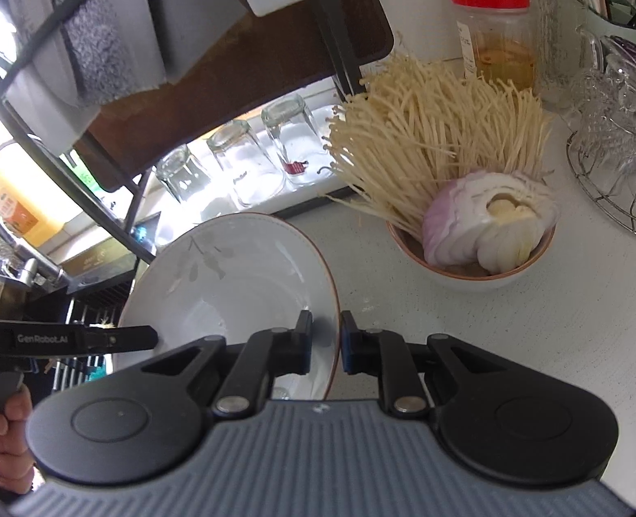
<question>Estimate the camera's range to the spot at (377, 18).</question>
<answer>21.9 centimetres</answer>
<question>Tell me the distance from the viewpoint to the bowl at (473, 274).</question>
<answer>15.6 centimetres</answer>
<question>Depth order question: does the spot at (217, 477) come after the spot at (410, 111) going away from the camera? Return a boolean.</question>
<answer>false</answer>
<question>Can you tell how far the spot at (256, 476) is from the camera?</question>
<answer>3.8 centimetres</answer>
<question>camera distance: the spot at (480, 99) less than the spot at (484, 71)? Return a boolean.</question>
<answer>true</answer>
<question>Is the spot at (229, 14) less than 33 centimetres out from the lens? Return a boolean.</question>
<answer>true</answer>
<question>Give the 3D distance separating the bowl at (473, 274) and the spot at (229, 14).</question>
<answer>24.2 centimetres</answer>
